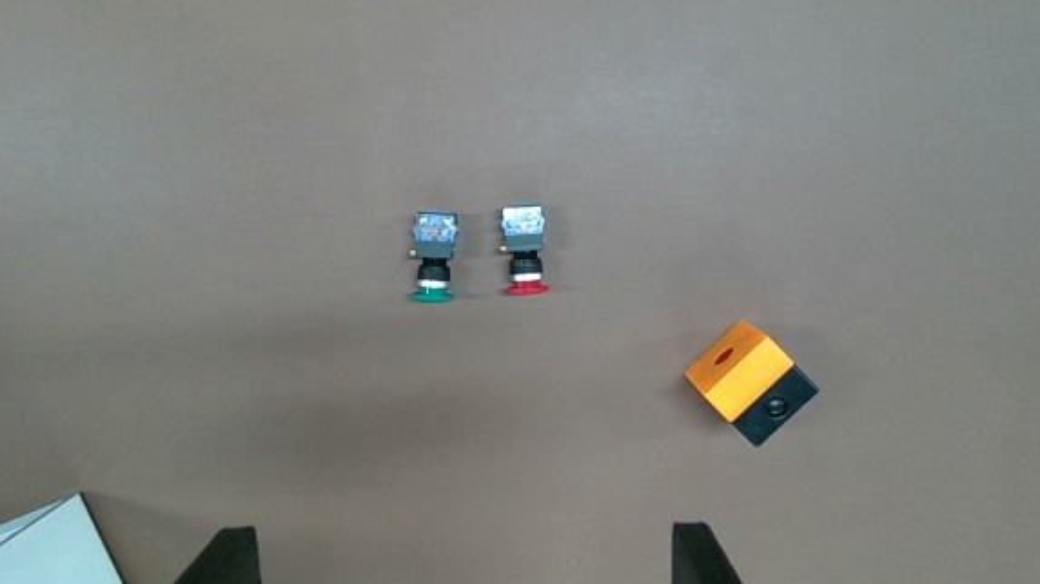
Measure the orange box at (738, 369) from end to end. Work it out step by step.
True size: about 6.9 cm
Opposite edges: (708, 398), (770, 339)
Size in the image = sqrt((770 - 708)^2 + (398 - 339)^2) = 86 px
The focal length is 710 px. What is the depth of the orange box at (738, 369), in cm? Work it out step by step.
Distance = focal length * true size / size in the image = 710 * 6.9 / 86 = 57.0 cm
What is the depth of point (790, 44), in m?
0.608
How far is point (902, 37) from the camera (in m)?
0.605
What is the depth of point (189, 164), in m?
0.634
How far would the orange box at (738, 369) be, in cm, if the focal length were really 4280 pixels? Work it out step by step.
Distance = focal length * true size / size in the image = 4280 * 6.9 / 86 = 343.4 cm
